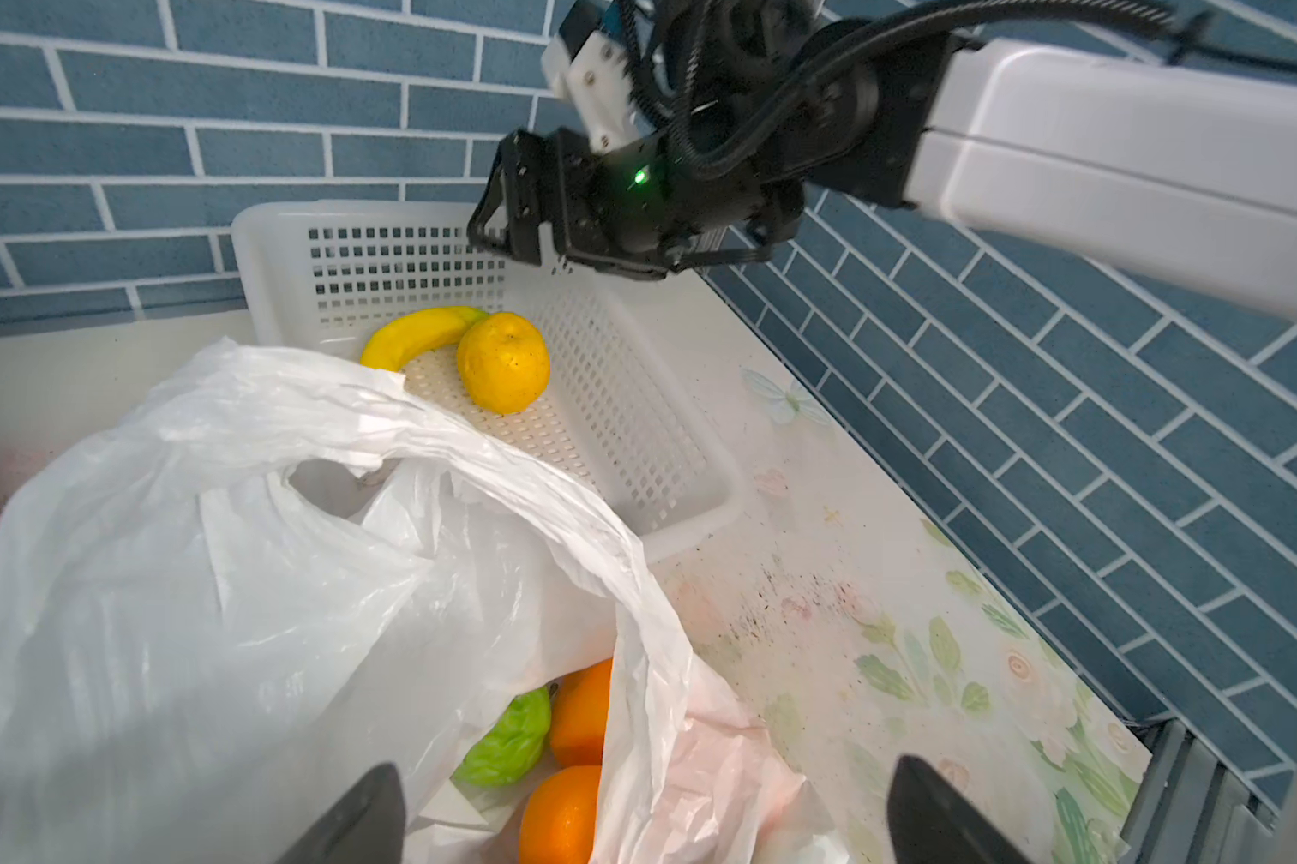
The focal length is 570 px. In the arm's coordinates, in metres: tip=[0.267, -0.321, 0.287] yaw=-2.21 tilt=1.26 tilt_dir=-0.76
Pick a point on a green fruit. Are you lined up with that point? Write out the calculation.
Green fruit: at (506, 753)
Where the gripper would land if it went straight down: below the picture
Offset right in the picture ≈ 0.011 m
Offset up in the picture ≈ 0.081 m
Picture right, in the arm's axes = (cos(yaw), sin(yaw)) = (cos(-2.21), sin(-2.21)) = (-0.597, -0.803)
Picture up, in the arm's axes = (-sin(yaw), cos(yaw)) = (0.803, -0.597)
Move = offset right * picture right + offset up * picture up = 0.011 * (-0.597, -0.803) + 0.081 * (0.803, -0.597) = (0.058, -0.057) m
Goal = tip + move = (0.267, -0.321) + (0.058, -0.057) = (0.325, -0.378) m
Length of the move = sqrt(0.058^2 + (-0.057)^2) = 0.081 m
Lined up (within 0.02 m)? 0.081 >= 0.02, so no
